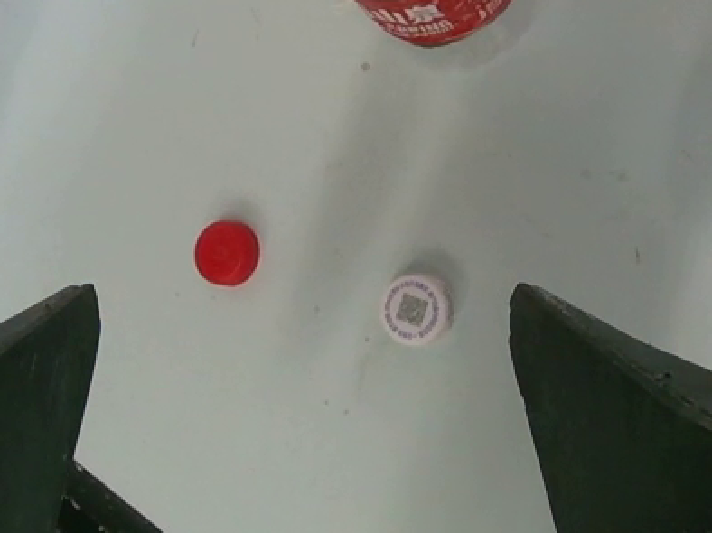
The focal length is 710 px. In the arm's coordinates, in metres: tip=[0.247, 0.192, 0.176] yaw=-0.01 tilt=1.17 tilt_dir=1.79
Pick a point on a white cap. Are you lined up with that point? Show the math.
White cap: at (418, 306)
Going straight down, the gripper lands at: (493, 334)
Offset right in the image: about -0.027 m
Offset up in the image: about 0.012 m
Image right, in the arm's axes = (cos(yaw), sin(yaw)) = (cos(-0.01), sin(-0.01)) = (1.000, -0.010)
Image up, in the arm's axes = (-sin(yaw), cos(yaw)) = (0.010, 1.000)
Move = offset right * image right + offset up * image up = -0.027 * (1.000, -0.010) + 0.012 * (0.010, 1.000) = (-0.027, 0.012) m
Target = tip + move = (0.247, 0.192) + (-0.027, 0.012) = (0.220, 0.204) m
Length of the move = sqrt((-0.027)^2 + 0.012^2) = 0.030 m
Lined up (within 0.02 m)? 0.030 >= 0.02, so no
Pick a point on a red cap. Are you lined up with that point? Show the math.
Red cap: at (224, 246)
Going straight down, the gripper lands at: (493, 334)
Offset right in the image: about -0.122 m
Offset up in the image: about 0.046 m
Image right, in the arm's axes = (cos(yaw), sin(yaw)) = (cos(-0.01), sin(-0.01)) = (1.000, -0.010)
Image up, in the arm's axes = (-sin(yaw), cos(yaw)) = (0.010, 1.000)
Move = offset right * image right + offset up * image up = -0.122 * (1.000, -0.010) + 0.046 * (0.010, 1.000) = (-0.122, 0.047) m
Target = tip + move = (0.247, 0.192) + (-0.122, 0.047) = (0.125, 0.239) m
Length of the move = sqrt((-0.122)^2 + 0.047^2) = 0.131 m
Lined up (within 0.02 m)? 0.131 >= 0.02, so no
